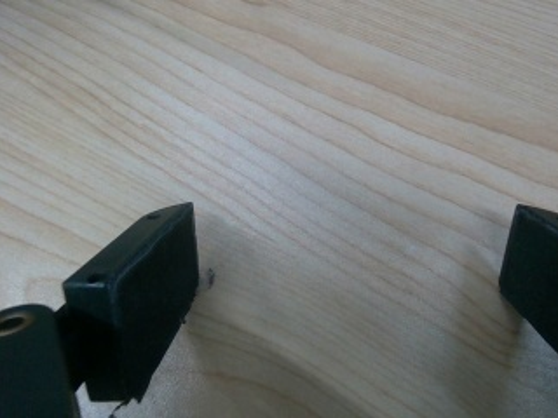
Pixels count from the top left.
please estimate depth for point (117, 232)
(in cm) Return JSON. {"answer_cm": 11}
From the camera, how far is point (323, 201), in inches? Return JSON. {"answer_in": 4}
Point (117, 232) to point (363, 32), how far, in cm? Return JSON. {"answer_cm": 12}
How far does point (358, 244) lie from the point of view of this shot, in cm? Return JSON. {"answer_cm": 11}
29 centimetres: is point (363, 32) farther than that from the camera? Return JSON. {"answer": false}
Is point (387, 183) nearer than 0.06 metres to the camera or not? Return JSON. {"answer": false}
